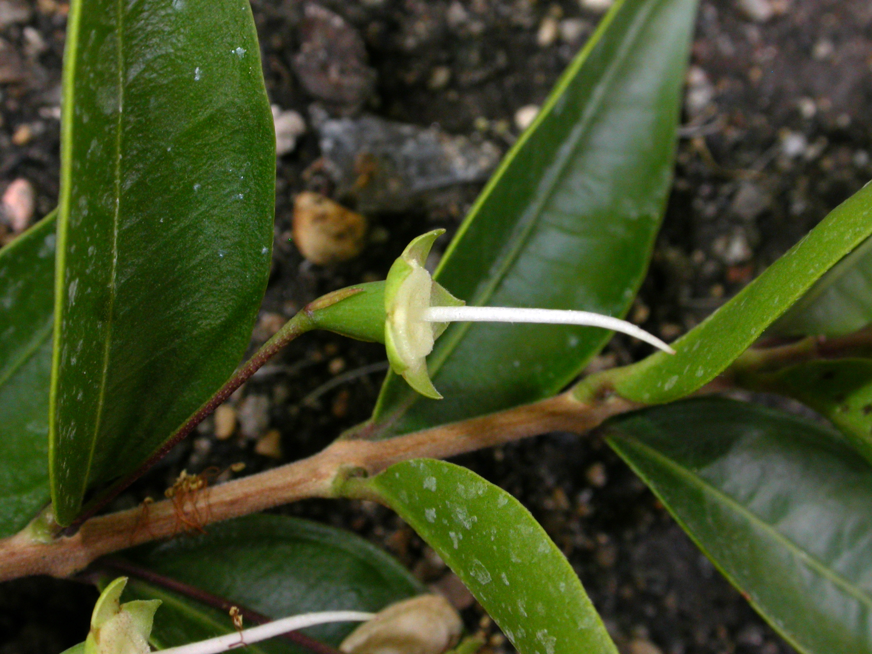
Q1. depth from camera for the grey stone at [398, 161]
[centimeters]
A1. approximately 13.8 centimeters

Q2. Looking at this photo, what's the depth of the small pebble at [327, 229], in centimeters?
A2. approximately 13.4 centimeters

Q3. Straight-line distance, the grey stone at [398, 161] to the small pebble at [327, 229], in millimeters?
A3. approximately 12 millimeters

